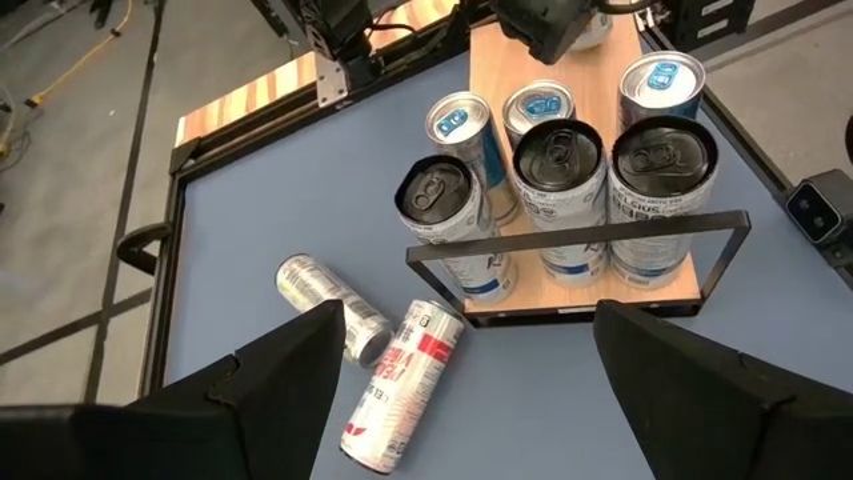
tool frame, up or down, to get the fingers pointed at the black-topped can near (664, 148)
up
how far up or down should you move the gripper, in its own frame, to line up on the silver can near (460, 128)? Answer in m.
up 0.024
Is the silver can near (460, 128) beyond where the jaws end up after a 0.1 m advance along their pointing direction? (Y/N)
Y.
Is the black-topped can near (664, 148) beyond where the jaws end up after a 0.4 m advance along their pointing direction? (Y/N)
N.
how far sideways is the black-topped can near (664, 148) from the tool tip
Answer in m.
right 0.122
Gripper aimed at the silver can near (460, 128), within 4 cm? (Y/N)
Y.
